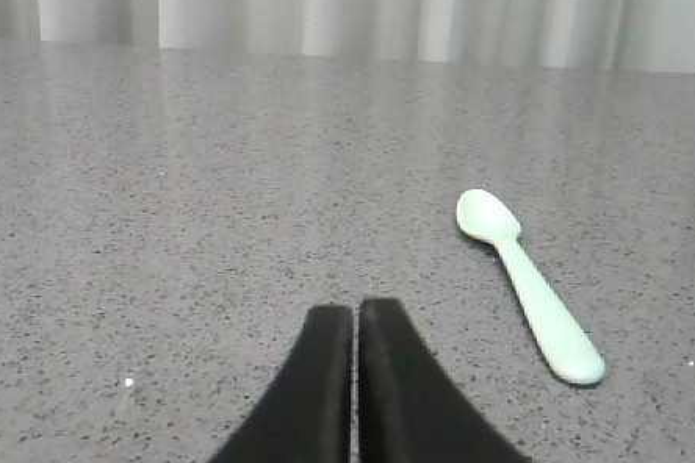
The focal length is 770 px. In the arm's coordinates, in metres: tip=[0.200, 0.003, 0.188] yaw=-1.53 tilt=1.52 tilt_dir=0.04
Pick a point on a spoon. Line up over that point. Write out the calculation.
Spoon: at (531, 305)
Where the gripper would land: below the picture
Offset right in the picture ~ 0.091 m
Offset up in the picture ~ 0.184 m
Picture right, in the arm's axes = (cos(yaw), sin(yaw)) = (cos(-1.53), sin(-1.53)) = (0.041, -0.999)
Picture up, in the arm's axes = (-sin(yaw), cos(yaw)) = (0.999, 0.041)
Move = offset right * picture right + offset up * picture up = 0.091 * (0.041, -0.999) + 0.184 * (0.999, 0.041) = (0.188, -0.083) m
Target = tip + move = (0.200, 0.003) + (0.188, -0.083) = (0.388, -0.080) m
Length of the move = sqrt(0.188**2 + (-0.083)**2) = 0.206 m
Lined up before the move (within 0.02 m)? 0.206 >= 0.02, so no
